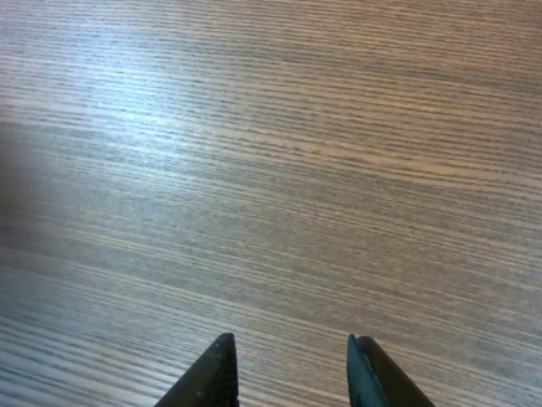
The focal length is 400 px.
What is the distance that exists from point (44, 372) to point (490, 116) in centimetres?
29.7

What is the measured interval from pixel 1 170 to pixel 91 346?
12.4cm

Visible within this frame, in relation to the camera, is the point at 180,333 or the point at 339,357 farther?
the point at 180,333

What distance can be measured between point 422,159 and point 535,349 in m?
0.11

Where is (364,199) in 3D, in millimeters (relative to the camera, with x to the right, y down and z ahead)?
(48, -2, 204)

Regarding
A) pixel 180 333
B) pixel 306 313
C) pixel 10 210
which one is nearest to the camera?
pixel 306 313

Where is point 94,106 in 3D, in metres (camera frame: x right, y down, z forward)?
(-0.103, -0.057, 0.245)

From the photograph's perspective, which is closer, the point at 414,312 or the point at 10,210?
the point at 414,312

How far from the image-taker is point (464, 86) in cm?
19.0

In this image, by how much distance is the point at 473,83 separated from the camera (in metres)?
0.19

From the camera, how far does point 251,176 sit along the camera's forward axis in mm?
220

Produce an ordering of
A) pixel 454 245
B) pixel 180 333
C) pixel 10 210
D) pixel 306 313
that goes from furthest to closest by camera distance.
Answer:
pixel 10 210 > pixel 180 333 > pixel 306 313 > pixel 454 245

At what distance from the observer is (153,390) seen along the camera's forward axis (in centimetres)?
24.0

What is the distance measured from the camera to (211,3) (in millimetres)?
223

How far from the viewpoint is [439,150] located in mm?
194

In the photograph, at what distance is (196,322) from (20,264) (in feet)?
0.40

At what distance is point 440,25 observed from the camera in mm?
192

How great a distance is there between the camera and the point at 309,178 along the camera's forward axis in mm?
211

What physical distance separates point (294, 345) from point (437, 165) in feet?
0.39

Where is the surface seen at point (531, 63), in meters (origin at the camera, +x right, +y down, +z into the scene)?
(0.124, -0.066, 0.181)

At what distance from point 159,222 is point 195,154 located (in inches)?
1.75

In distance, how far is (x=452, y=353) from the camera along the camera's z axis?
194mm

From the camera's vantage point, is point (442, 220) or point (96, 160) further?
point (96, 160)
